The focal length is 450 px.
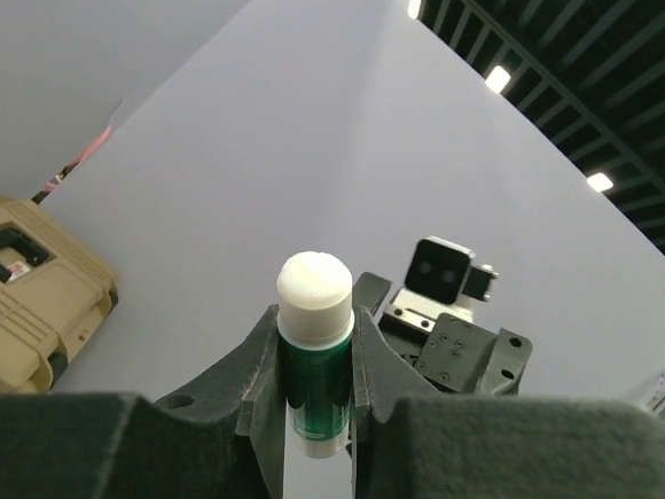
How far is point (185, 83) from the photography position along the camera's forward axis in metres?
0.856

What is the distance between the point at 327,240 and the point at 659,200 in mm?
2473

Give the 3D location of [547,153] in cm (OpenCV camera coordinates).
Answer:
(38.1, -17.1, 78.7)

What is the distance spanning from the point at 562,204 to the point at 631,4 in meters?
1.622

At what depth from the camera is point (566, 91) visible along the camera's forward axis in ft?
7.827

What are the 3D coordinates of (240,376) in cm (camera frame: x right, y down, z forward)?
(-1.8, 2.4, 8.6)

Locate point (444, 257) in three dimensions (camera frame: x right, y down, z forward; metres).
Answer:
(0.081, 0.006, 0.323)

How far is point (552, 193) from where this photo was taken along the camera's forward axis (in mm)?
784

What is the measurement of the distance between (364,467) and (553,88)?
2.911m

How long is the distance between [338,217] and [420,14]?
2619 mm

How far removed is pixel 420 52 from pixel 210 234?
0.508 m

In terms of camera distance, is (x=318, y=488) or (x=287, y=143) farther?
(x=287, y=143)

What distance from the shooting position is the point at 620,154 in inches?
96.59

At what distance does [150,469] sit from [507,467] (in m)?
0.024

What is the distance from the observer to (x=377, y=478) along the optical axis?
0.095 ft

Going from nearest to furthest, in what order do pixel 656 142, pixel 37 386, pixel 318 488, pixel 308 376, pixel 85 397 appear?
pixel 85 397
pixel 318 488
pixel 308 376
pixel 37 386
pixel 656 142

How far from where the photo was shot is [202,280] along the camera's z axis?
833 mm

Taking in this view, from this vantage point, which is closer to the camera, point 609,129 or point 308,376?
point 308,376

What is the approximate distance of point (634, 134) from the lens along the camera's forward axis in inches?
92.37

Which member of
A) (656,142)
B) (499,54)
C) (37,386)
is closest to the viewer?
(37,386)

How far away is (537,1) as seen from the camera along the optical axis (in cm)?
218.0

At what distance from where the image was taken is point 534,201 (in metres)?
0.786

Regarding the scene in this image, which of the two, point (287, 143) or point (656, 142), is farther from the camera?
point (656, 142)
